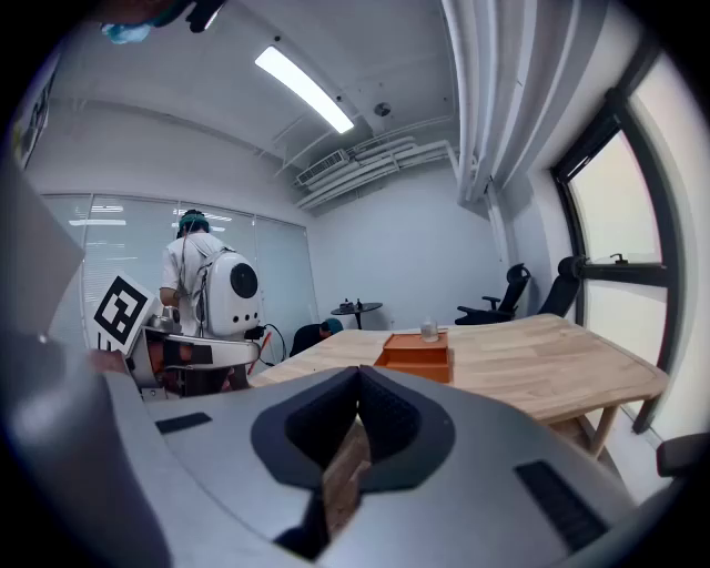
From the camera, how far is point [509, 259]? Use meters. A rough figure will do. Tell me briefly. I'd estimate 1.5 meters.
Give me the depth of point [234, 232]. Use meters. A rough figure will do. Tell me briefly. 2.0 meters or so.
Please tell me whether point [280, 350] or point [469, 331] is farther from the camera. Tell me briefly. It would be point [280, 350].
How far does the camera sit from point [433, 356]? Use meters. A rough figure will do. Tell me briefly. Approximately 0.5 meters.
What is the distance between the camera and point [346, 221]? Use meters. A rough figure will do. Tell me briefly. 2.9 meters or so.
